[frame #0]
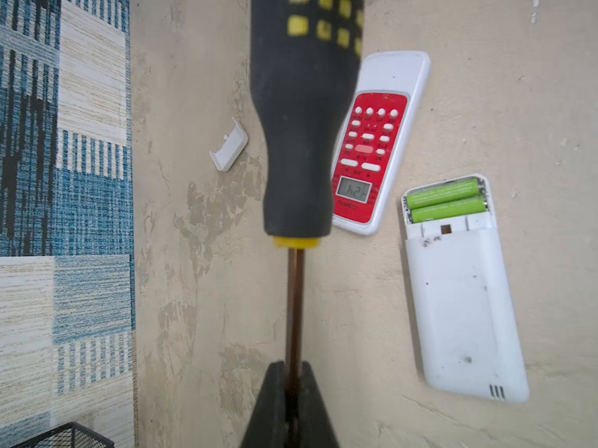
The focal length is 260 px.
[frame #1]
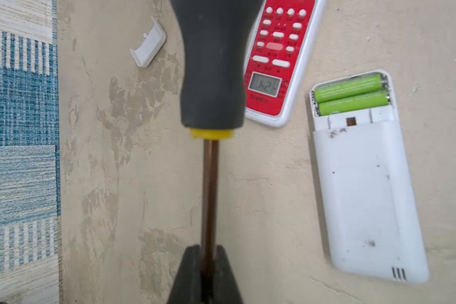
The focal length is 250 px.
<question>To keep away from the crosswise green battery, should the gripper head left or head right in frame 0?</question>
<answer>left</answer>
